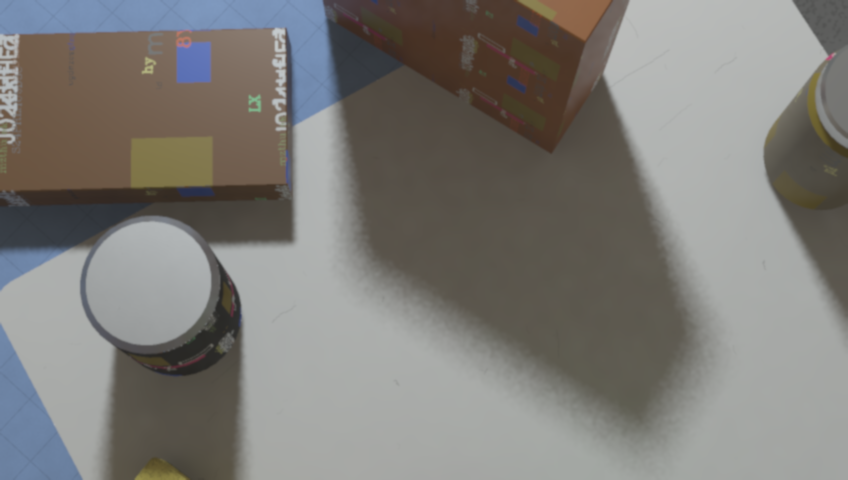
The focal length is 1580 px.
Input: Please report the distance between the lens and the can at <161, 296>. Use centimeters.
Output: 83 cm
Input: Estimate the distance between the camera and the point at <466, 247>. Use centimeters.
Output: 95 cm
Input: What depth would a depth sensor at the camera report for the point at <53, 242>, in centimeters?
Output: 95 cm
Input: Please tell me the depth of the point at <49, 399> as seen from the camera. Use centimeters.
Output: 93 cm
Input: Quick one: depth of the point at <214, 175>, in centimeters?
Output: 92 cm
